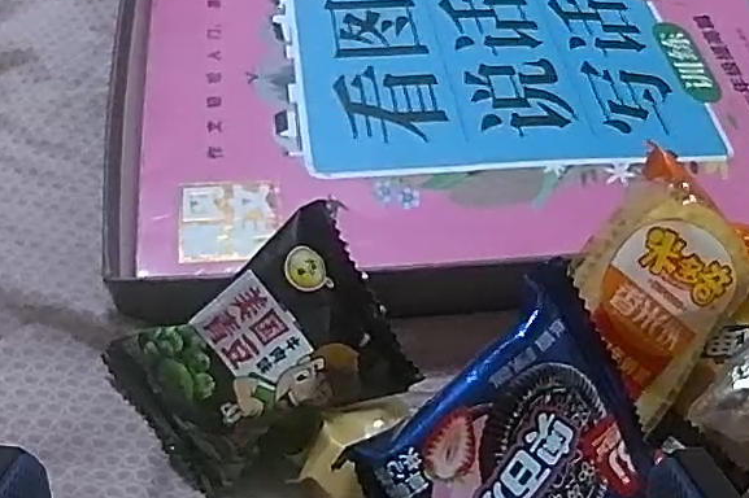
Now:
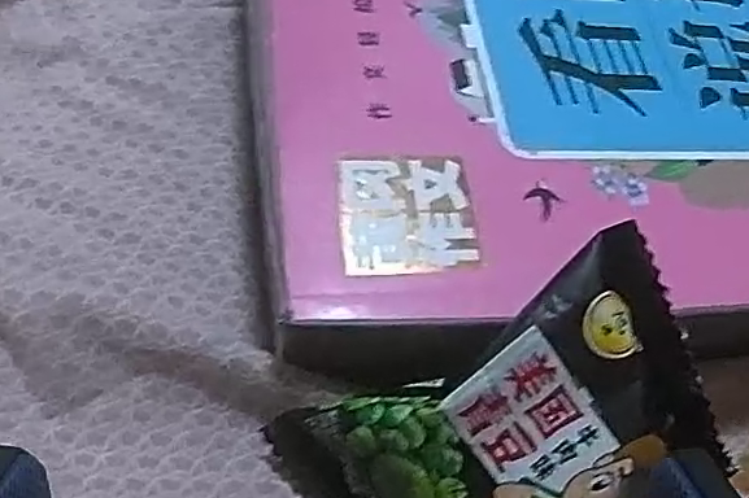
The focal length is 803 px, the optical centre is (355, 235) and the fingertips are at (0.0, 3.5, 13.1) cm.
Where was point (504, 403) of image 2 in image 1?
[234, 321]
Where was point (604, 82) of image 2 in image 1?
[398, 118]
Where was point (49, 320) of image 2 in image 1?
out of view
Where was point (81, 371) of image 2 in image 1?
out of view
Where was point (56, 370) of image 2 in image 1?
out of view
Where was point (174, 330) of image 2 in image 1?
[47, 293]
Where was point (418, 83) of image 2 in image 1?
[247, 131]
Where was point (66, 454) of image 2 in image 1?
out of view
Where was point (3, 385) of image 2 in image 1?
out of view
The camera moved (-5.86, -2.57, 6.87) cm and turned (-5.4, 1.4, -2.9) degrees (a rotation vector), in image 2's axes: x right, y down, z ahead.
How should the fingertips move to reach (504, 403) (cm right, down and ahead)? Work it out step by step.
Same point in image 1: (234, 321)
Lens distortion: small
With the camera's turn undone = (234, 321) rotated by (5.4, -1.4, 2.9) degrees = (212, 239)
Shift in x = 212 - 504 = -292 px
Pixels from centre = 212 - 355 = -143 px
Depth = (focal length × move right - pixels from centre × move ahead) / shift = (803 × (-5.86) - (-143) × 6.87) / (-292) = (-4705.58 - (-982.41)) / (-292) = -3723.17 / (-292) = 12.8 cm
Right of the camera = (x - centre x) × depth / focal length = (504 - 355) × 12.8 / 803 = 2.4 cm
Down from the camera = (y - centre y) × depth / focal length = (403 - 235) × 12.8 / 803 = 2.7 cm
From the fingertips = (right, down, depth) - fingertips = (2.4, 2.7, 12.8) - (0.0, 3.5, 13.1) = (2.4, -0.8, -0.3) cm
If I closed now, would that point be between the fingertips? maybe
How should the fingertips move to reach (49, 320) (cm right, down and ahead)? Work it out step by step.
Same point in image 1: out of view, so can't triangulate
Depth by eye ≈ 14.6 cm
Right of the camera ≈ -5.9 cm
Down from the camera ≈ 1.6 cm
From the fingertips = (right, down, depth) - fingertips = (-5.9, 1.6, 14.6) - (0.0, 3.5, 13.1) = (-5.9, -1.9, 1.5) cm
If I closed now, would that point be between the fingertips? no
